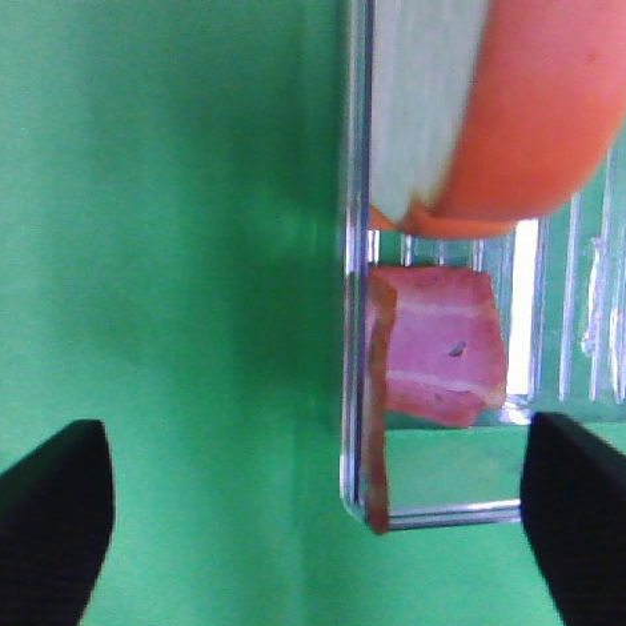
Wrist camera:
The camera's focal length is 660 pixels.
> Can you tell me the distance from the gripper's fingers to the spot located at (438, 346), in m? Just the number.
0.094
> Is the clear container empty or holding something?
The clear container is holding something.
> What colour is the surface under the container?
Green.
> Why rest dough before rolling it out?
Resting relaxes the gluten, so the dough rolls out more easily without springing back.
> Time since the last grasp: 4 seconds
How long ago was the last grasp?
The last grasp was 4 seconds ago.
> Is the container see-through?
Yes, it is.
